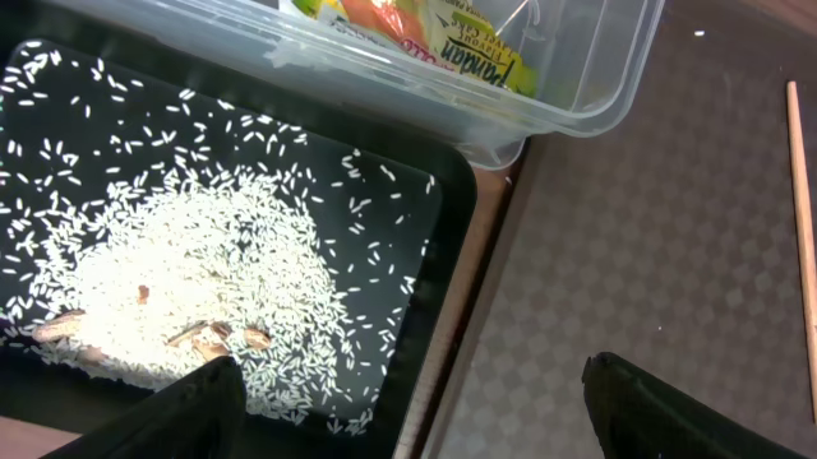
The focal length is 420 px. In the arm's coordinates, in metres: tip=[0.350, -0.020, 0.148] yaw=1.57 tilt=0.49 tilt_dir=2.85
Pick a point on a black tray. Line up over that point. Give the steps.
Black tray: at (52, 397)
Spot straight below the gripper: (371, 290)
Offset right in the image ≈ -0.167 m
Offset up in the image ≈ -0.055 m
Image right, in the arm's axes = (cos(yaw), sin(yaw)) = (cos(1.57), sin(1.57)) = (0.001, 1.000)
Image up, in the arm's axes = (-sin(yaw), cos(yaw)) = (-1.000, 0.001)
Move = offset right × image right + offset up × image up = -0.167 × (0.001, 1.000) + (-0.055) × (-1.000, 0.001) = (0.055, -0.167) m
Target = tip + move = (0.350, -0.020) + (0.055, -0.167) = (0.405, -0.187) m
Distance to move = √(0.055² + (-0.167)²) = 0.176 m
Lined up to begin with (within 0.02 m)? 0.176 ≥ 0.02, so no
